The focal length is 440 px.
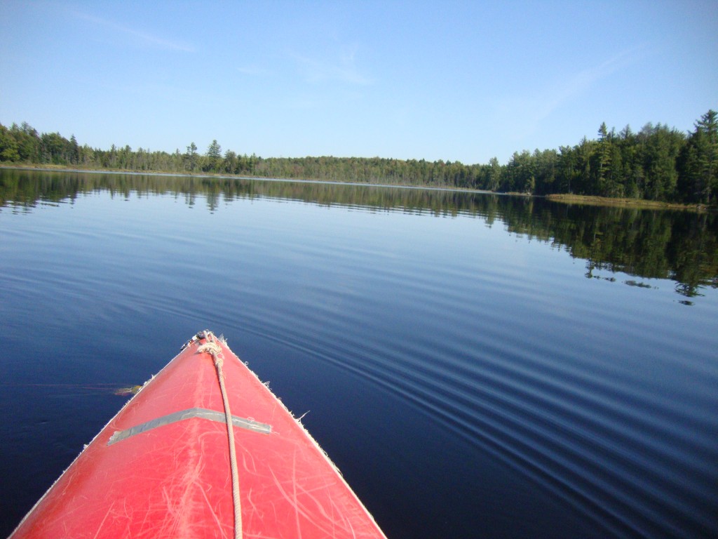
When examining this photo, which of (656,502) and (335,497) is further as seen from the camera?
(656,502)

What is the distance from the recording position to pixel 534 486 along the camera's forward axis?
4.95 m

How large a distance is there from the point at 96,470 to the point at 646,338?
35.4 ft

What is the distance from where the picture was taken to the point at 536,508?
4594mm

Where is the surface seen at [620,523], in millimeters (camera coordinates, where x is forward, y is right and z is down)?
(4473, 2641, 2563)

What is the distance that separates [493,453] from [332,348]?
349cm

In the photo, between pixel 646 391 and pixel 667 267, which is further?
pixel 667 267

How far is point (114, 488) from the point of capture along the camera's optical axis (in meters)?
3.04

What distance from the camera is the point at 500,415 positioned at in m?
6.23

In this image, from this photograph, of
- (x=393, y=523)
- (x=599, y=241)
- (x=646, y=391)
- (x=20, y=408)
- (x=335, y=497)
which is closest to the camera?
(x=335, y=497)

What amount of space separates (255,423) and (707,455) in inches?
230

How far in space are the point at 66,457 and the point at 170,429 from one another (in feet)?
6.93

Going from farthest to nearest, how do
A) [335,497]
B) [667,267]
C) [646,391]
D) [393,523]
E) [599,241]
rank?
[599,241], [667,267], [646,391], [393,523], [335,497]

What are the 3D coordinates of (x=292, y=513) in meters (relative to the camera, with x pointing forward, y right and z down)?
(2.99, -0.45, 1.65)

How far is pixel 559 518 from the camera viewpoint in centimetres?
450

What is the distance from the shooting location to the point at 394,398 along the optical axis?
660cm

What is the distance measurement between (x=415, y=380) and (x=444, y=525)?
2990 mm

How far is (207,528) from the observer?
2.66 meters

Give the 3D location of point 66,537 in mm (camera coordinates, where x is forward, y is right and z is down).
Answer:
(2711, -1794, 1644)

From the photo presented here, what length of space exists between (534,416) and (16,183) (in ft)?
181

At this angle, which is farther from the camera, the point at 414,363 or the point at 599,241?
the point at 599,241

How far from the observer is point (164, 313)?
942cm

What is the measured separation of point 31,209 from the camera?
80.7 ft
